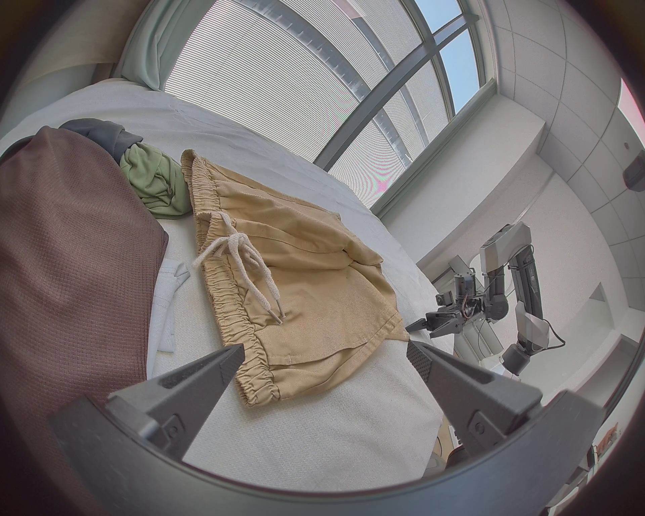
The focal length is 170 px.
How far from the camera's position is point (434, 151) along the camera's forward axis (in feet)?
5.21

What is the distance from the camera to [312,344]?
0.574ft

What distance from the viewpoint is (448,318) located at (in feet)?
1.11

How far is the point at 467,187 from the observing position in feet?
4.94

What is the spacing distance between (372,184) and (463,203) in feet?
3.49

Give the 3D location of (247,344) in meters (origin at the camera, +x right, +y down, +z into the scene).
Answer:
(-0.062, 0.071, 0.128)

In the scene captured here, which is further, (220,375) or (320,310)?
(320,310)

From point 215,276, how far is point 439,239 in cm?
214.6

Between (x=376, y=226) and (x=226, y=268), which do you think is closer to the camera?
(x=226, y=268)

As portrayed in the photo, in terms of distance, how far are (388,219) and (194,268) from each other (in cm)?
223.0

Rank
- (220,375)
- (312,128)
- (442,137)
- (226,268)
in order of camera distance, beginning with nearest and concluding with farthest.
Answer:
(220,375) → (226,268) → (312,128) → (442,137)

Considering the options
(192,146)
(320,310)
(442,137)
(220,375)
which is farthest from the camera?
(442,137)

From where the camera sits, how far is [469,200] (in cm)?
150.2

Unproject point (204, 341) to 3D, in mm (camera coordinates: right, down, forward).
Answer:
(-98, 69, 120)

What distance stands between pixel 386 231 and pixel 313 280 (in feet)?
3.58

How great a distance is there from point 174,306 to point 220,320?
4.4 cm

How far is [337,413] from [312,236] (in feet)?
0.74

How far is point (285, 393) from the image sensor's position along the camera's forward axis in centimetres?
12.0

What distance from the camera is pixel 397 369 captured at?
0.25 meters

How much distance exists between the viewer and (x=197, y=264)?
0.13 m

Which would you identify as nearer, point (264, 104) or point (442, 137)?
point (264, 104)

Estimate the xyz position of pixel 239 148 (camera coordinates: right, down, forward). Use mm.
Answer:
(-259, -346, 458)

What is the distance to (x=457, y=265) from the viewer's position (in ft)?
6.17
